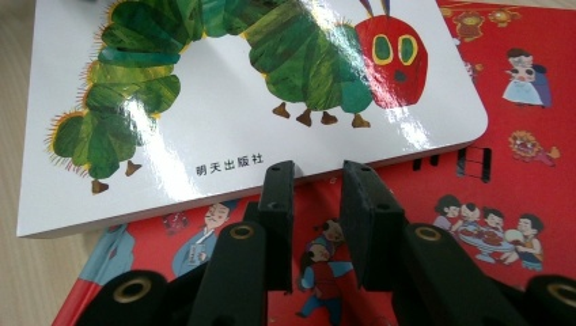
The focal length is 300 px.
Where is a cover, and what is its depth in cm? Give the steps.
Location: (190, 91)
Edges: (27, 118), (485, 118)
Apparent size = 485 - 27 = 458 px
Actual size ~ 15.8 cm
Distance = focal length * actual size / apparent size = 300 * 15.8 / 458 = 10.3 cm
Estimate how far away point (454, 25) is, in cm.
14.2
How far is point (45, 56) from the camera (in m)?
0.119
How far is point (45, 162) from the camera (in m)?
0.099
